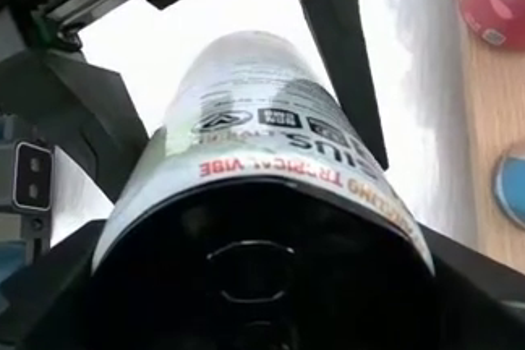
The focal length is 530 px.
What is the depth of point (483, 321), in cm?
8.3
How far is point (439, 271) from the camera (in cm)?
9.6
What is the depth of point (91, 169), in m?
0.140
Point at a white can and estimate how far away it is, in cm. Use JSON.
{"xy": [264, 297], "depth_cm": 8.3}
